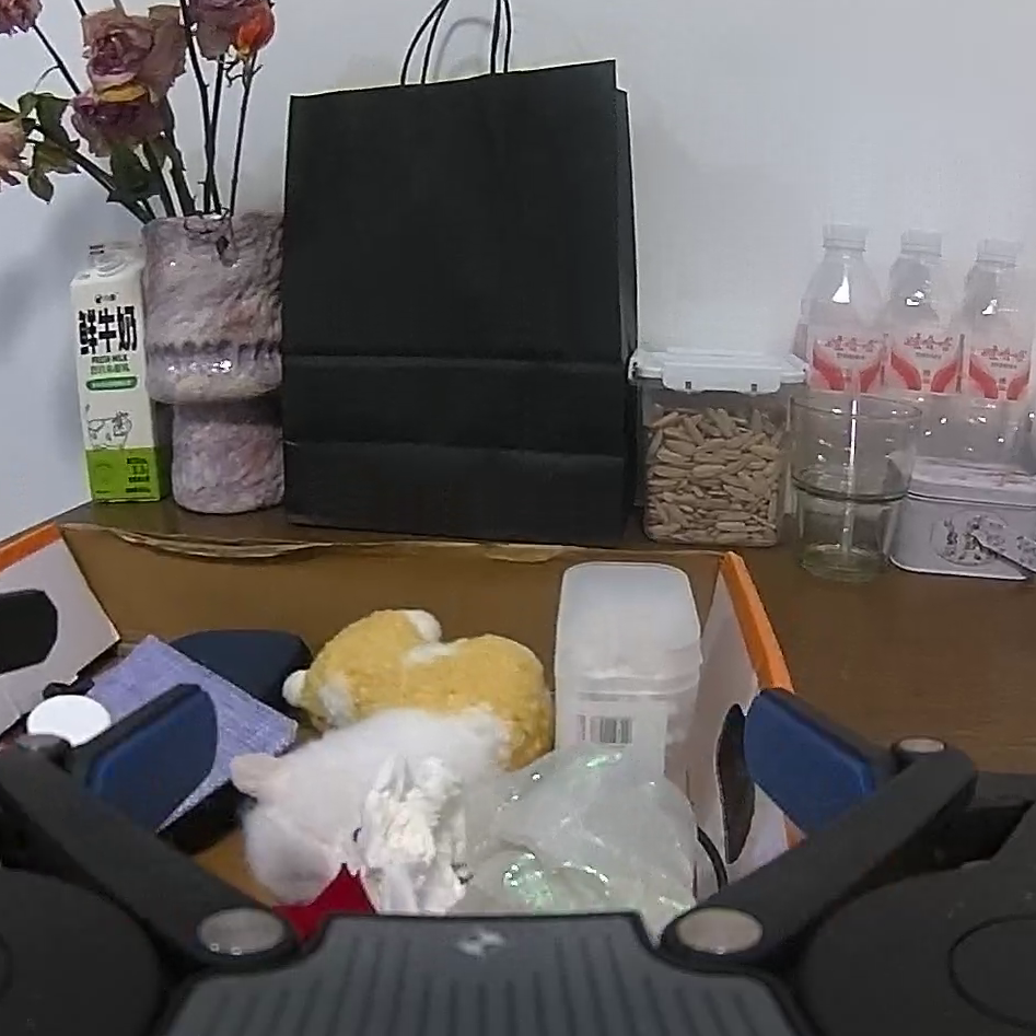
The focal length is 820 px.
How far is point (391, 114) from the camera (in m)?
0.54
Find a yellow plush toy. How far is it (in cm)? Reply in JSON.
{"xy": [428, 679], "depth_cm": 26.7}
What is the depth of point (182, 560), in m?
0.38
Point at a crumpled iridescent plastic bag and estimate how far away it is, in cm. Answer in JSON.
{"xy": [592, 838], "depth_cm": 16.2}
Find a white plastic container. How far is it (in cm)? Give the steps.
Pixel: (625, 652)
Edges: (554, 662), (700, 670)
Size in pixels = √((700 - 554)² + (670 - 662)²) = 146 px
Actual size ≈ 4.4 cm
Depth = focal length × actual size / size in pixels = 820 × 4.4 / 146 = 24.7 cm
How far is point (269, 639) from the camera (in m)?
0.36
